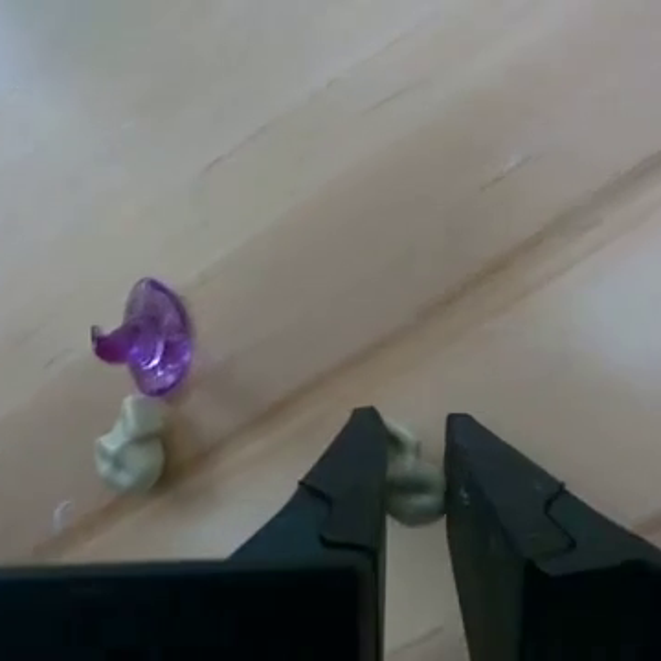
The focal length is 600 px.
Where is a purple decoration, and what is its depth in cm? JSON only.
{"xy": [145, 346], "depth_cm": 12.7}
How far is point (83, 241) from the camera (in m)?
0.129
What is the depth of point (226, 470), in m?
0.127
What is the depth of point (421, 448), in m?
0.119
